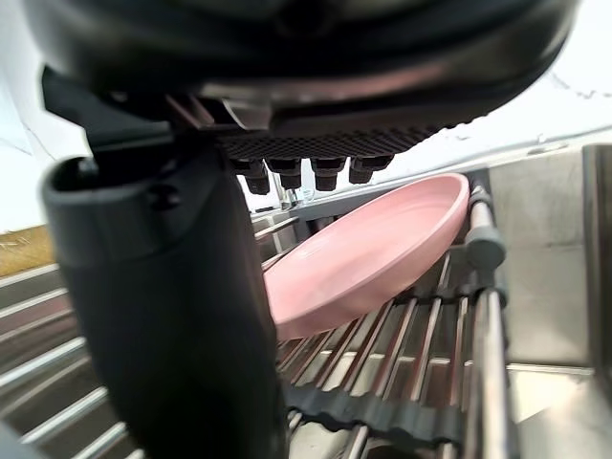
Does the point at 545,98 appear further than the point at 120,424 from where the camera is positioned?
Yes

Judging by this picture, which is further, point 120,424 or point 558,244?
point 558,244

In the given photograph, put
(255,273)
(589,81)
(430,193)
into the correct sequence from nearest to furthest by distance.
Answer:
(255,273)
(430,193)
(589,81)

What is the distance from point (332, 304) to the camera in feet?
0.403

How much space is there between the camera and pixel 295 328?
0.134 m

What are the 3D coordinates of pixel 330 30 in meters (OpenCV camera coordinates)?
(0.003, -0.029, 0.042)

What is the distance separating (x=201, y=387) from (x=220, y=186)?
0.123 feet

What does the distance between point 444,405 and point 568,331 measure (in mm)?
214

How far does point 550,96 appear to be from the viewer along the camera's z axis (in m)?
0.324

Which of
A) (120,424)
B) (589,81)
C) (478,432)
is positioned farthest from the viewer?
(589,81)

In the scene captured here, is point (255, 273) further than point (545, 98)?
No

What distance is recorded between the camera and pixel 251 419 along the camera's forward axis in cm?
6.3

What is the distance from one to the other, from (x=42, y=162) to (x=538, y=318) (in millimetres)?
1308

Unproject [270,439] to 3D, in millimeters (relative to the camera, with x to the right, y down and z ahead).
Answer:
(-10, 51, 71)

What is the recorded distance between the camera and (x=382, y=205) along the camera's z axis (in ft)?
0.931

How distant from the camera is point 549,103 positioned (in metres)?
0.326

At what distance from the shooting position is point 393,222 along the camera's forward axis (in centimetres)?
25.6

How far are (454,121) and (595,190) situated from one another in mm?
250

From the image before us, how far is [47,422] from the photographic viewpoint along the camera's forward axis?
0.152 m

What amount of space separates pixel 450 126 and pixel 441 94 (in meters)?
0.019

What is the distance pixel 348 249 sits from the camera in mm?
267

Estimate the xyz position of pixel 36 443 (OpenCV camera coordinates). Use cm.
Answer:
(-14.0, 10.8, 14.2)

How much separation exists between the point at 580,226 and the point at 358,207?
19.2cm
